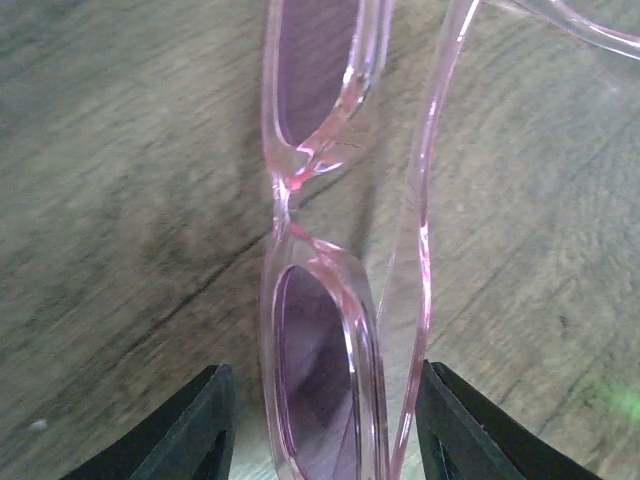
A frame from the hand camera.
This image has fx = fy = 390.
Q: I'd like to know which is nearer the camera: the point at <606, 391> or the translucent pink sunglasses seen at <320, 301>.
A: The translucent pink sunglasses seen at <320, 301>
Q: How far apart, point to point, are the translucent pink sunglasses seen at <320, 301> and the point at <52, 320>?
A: Approximately 63 mm
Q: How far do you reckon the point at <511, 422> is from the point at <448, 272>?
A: Approximately 63 mm
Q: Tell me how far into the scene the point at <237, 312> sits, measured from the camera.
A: Approximately 99 mm
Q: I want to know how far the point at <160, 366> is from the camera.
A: Approximately 93 mm
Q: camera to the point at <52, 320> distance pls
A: Approximately 85 mm
